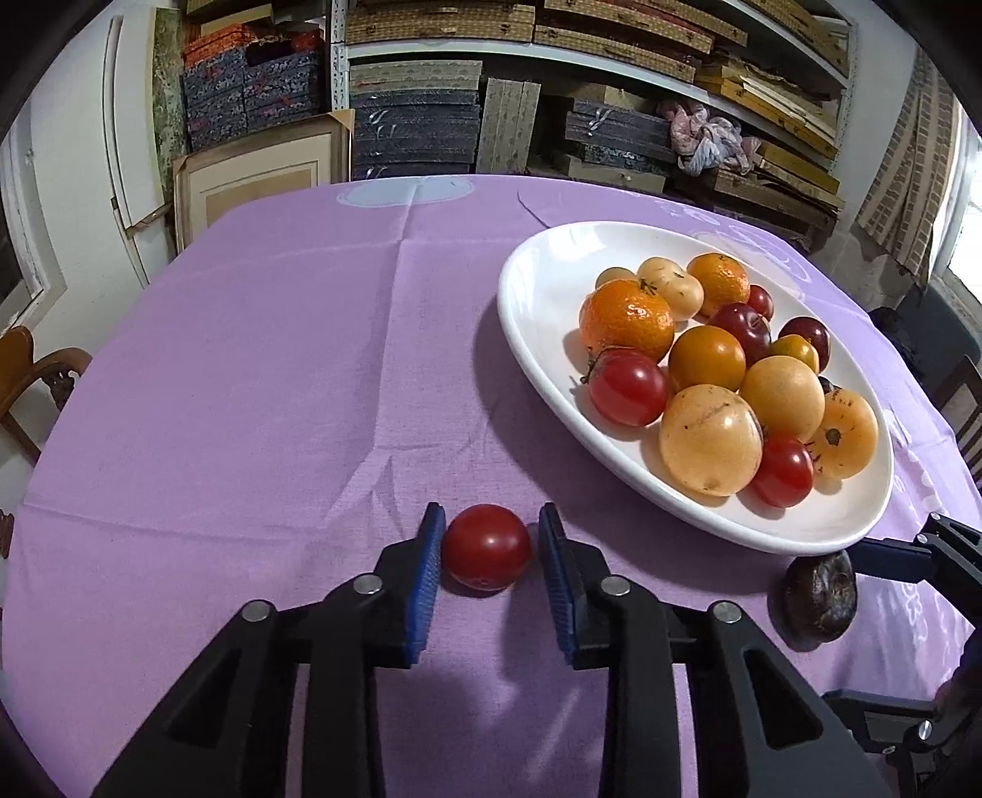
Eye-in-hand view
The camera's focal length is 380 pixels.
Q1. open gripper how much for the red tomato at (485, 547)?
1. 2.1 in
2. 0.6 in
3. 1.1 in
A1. 3

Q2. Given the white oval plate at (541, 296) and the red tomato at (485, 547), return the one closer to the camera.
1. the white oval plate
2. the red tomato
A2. 2

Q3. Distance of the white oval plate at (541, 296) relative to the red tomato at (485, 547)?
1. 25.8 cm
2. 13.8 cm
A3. 2

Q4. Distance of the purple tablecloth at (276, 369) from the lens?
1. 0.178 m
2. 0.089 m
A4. 1

